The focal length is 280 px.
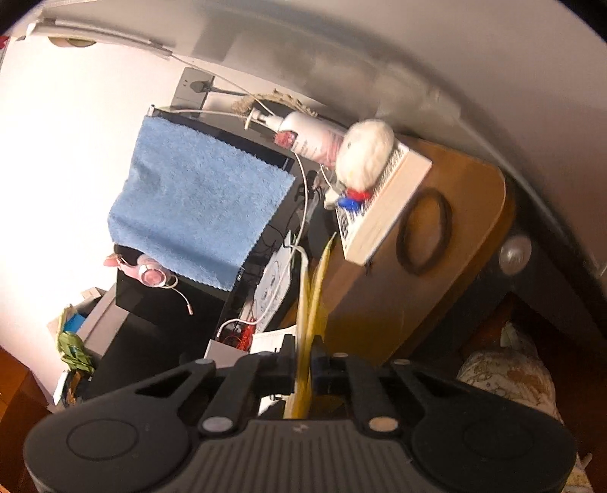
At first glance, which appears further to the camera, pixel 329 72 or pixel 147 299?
pixel 147 299

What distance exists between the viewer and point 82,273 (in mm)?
832

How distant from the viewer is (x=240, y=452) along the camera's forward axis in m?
0.047

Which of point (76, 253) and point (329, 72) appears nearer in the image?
point (329, 72)

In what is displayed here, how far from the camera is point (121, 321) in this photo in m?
0.749

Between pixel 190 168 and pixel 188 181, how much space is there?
2.7cm

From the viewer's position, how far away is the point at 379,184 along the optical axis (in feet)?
0.786

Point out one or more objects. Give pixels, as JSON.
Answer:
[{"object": "black hair tie", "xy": [425, 231]}, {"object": "bag", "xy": [315, 292]}]

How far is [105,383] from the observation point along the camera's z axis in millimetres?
576

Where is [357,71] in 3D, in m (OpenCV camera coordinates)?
(0.036, -0.135, 0.149)

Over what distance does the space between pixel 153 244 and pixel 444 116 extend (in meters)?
0.619

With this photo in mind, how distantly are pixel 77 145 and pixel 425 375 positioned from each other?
97.6cm

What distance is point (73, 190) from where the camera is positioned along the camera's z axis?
659 millimetres

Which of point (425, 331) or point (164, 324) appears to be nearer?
point (425, 331)

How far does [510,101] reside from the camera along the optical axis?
67 mm

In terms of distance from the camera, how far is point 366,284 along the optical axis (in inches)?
10.09

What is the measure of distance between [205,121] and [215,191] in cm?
15.5

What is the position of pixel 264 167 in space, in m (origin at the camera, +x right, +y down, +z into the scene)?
(-0.076, -0.218, 0.533)
